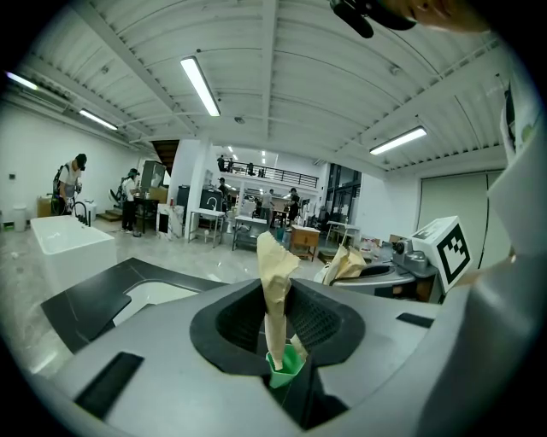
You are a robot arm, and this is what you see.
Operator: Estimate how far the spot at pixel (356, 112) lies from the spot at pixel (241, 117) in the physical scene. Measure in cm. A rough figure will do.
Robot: About 208 centimetres.
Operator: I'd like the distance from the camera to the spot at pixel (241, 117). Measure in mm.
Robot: Estimated at 1985 millimetres.
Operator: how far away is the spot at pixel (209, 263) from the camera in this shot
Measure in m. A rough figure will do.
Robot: I'd estimate 2.16 metres.
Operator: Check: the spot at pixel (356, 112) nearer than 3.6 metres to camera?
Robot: Yes.
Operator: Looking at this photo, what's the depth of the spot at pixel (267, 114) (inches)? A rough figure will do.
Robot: Its depth is about 80 inches.
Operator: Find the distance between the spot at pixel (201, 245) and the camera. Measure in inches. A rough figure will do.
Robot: Depth: 112 inches.
